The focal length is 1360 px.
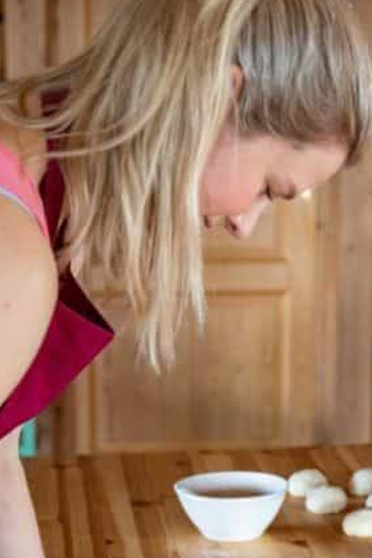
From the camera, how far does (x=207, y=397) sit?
456 cm

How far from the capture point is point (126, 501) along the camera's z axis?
1.97 m

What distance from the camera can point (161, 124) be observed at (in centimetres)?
110

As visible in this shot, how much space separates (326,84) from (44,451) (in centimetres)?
347

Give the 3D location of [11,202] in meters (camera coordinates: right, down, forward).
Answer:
(-0.13, -0.06, 1.05)

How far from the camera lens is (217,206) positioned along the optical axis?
1.18 m

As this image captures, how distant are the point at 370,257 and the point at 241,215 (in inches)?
131

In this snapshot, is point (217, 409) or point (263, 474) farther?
point (217, 409)

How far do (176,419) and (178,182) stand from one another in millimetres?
3490

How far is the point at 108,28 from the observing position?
1162 mm

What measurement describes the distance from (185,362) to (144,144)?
136 inches

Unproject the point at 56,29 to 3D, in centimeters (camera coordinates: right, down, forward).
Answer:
(-40, -77, 442)

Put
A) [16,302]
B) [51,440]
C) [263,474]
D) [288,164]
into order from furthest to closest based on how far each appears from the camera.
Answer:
1. [51,440]
2. [263,474]
3. [288,164]
4. [16,302]

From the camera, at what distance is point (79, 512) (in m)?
1.91

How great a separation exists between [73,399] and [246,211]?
332 centimetres

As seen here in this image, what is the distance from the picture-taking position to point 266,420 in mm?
4608

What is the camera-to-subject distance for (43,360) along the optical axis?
1304mm

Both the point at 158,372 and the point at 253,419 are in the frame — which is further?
the point at 253,419

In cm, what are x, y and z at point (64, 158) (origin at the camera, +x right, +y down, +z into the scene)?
(-10, -10, 115)

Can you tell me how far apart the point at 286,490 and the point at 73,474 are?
39 cm

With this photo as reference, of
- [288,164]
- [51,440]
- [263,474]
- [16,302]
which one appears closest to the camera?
[16,302]

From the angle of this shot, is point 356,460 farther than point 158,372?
Yes

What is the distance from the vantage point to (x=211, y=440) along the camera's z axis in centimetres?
455
